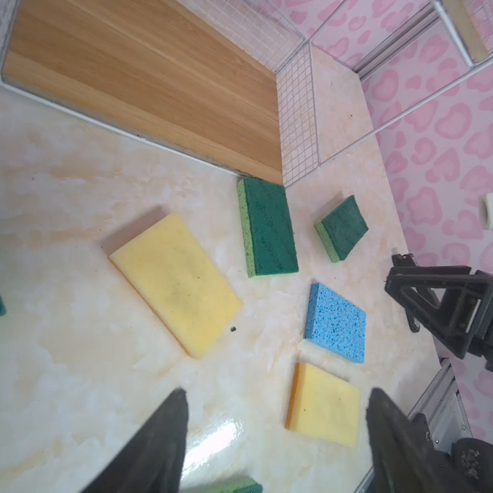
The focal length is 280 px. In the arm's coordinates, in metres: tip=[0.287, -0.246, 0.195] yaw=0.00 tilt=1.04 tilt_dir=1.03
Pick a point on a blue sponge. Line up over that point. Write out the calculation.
Blue sponge: at (336, 319)
Spot straight below the gripper: (119, 380)
Error right in the image ≈ 0.274 m
Error up in the image ≈ 0.066 m
Image right, in the arm's axes = (cos(yaw), sin(yaw)) = (cos(0.00), sin(0.00)) = (1.000, 0.000)
Image up, in the arm's axes = (-sin(yaw), cos(yaw)) = (0.000, 1.000)
Move = error right × image right + error up × image up = 0.274 × (1.000, 0.000) + 0.066 × (0.000, 1.000) = (0.274, 0.066) m
New position = tip + move = (0.287, -0.246) + (0.274, 0.066) = (0.561, -0.180) m
Length of the move = √(0.274² + 0.066²) = 0.282 m
Lined up before moving (within 0.02 m)? 0.282 ≥ 0.02, so no
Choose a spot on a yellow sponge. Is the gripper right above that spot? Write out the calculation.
Yellow sponge: at (164, 262)
Spot straight below the gripper: (119, 380)
Error right in the image ≈ 0.014 m
Error up in the image ≈ 0.091 m
Image right, in the arm's axes = (cos(yaw), sin(yaw)) = (cos(0.00), sin(0.00)) = (1.000, 0.000)
Image up, in the arm's axes = (-sin(yaw), cos(yaw)) = (0.000, 1.000)
Move = error right × image right + error up × image up = 0.014 × (1.000, 0.000) + 0.091 × (0.000, 1.000) = (0.014, 0.091) m
New position = tip + move = (0.287, -0.246) + (0.014, 0.091) = (0.301, -0.155) m
Length of the move = √(0.014² + 0.091²) = 0.092 m
Lined up (within 0.02 m)? 0.092 ≥ 0.02, so no
